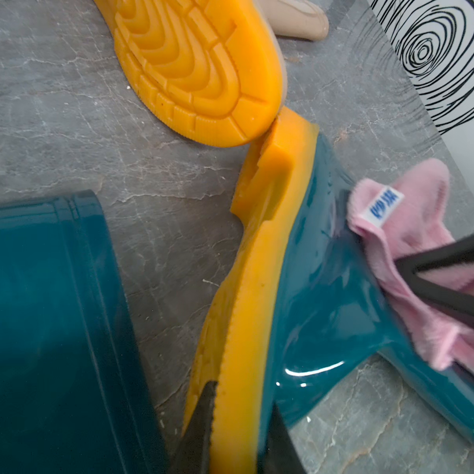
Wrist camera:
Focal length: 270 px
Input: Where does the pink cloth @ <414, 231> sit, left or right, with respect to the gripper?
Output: right
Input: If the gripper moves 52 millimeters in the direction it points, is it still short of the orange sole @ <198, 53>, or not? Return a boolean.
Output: true
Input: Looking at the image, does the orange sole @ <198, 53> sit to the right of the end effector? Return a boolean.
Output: false
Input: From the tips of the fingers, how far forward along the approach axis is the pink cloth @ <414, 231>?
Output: ~9.4 centimeters
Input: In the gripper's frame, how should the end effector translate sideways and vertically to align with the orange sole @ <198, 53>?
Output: left by 2.1 centimeters, up by 10.7 centimeters
